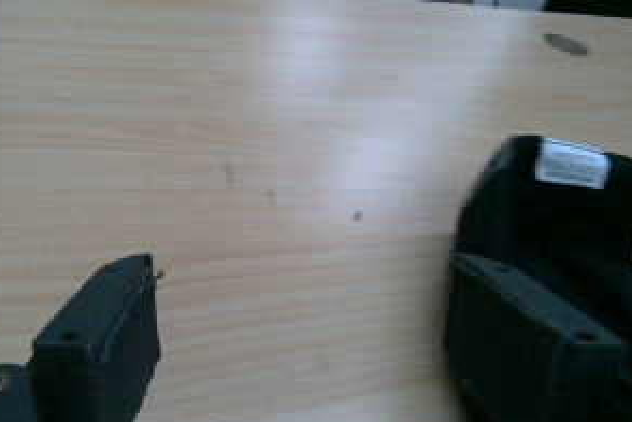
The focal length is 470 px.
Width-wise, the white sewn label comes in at 0.018 metres.
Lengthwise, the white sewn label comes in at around 0.034 metres.
